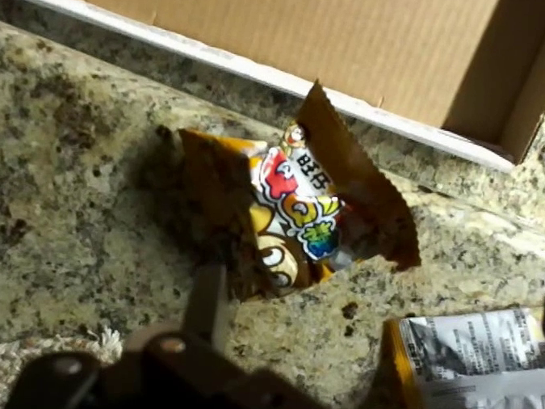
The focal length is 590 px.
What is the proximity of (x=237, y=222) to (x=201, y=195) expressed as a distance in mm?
27

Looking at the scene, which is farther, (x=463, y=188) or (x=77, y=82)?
(x=463, y=188)

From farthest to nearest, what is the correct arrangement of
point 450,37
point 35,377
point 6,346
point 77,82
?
point 450,37 > point 6,346 > point 77,82 > point 35,377

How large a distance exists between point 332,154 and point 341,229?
33 millimetres

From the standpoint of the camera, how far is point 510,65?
1.207 ft

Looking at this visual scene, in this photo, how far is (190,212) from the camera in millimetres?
288

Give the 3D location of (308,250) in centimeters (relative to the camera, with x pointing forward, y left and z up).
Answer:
(25.7, -1.6, -2.0)

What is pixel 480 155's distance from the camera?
0.354 meters

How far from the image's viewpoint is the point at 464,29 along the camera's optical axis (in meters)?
0.364

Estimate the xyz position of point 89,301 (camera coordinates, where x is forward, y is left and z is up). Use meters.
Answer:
(0.302, 0.094, -0.050)

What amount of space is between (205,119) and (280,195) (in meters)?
0.059

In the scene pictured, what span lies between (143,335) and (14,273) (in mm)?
72

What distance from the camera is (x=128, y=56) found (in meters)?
0.385

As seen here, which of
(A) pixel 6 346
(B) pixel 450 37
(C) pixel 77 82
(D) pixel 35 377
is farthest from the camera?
(B) pixel 450 37

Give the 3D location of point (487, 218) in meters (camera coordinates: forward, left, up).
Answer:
(0.288, -0.105, -0.007)

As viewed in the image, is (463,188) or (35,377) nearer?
(35,377)

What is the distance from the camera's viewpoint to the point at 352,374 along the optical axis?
0.304 m

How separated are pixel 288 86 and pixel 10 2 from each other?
183mm

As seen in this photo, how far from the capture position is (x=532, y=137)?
13.43 inches

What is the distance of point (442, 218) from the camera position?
28.2cm

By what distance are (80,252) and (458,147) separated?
0.728 feet

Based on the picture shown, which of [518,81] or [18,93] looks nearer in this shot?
[18,93]

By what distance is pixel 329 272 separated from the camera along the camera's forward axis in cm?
25.4
